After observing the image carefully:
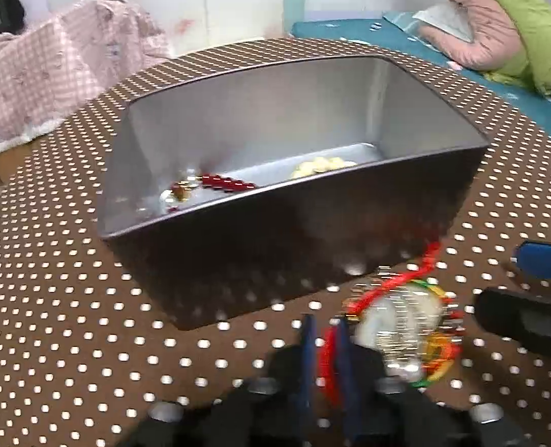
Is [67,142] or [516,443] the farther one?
[67,142]

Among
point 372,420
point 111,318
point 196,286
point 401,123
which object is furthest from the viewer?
point 401,123

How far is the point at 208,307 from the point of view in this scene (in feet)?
0.39

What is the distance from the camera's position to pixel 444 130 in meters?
0.12

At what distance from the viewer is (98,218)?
0.08 meters

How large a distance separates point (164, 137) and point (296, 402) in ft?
0.47

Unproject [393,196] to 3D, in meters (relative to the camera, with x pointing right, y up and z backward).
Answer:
(0.040, 0.010, -0.100)

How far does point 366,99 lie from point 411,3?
1762 millimetres

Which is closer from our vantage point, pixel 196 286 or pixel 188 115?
pixel 196 286

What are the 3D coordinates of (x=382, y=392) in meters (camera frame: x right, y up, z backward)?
(0.026, -0.043, -0.068)

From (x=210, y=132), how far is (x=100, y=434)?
160 millimetres

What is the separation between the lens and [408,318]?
0.11 metres

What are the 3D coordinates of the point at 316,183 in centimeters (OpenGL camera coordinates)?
(1.1, 1.1, -8.7)

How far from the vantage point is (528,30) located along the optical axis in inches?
27.95

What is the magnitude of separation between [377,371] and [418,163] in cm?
6.5

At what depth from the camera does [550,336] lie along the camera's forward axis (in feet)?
0.20

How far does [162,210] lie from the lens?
0.17 metres

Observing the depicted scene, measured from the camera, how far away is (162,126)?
0.15 meters

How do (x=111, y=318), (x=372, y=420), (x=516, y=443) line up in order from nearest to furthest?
1. (x=516, y=443)
2. (x=372, y=420)
3. (x=111, y=318)

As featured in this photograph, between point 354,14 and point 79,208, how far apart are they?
1670 mm

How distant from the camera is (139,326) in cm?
13.1

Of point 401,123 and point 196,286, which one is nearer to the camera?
point 196,286

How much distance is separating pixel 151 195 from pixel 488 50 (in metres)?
1.28
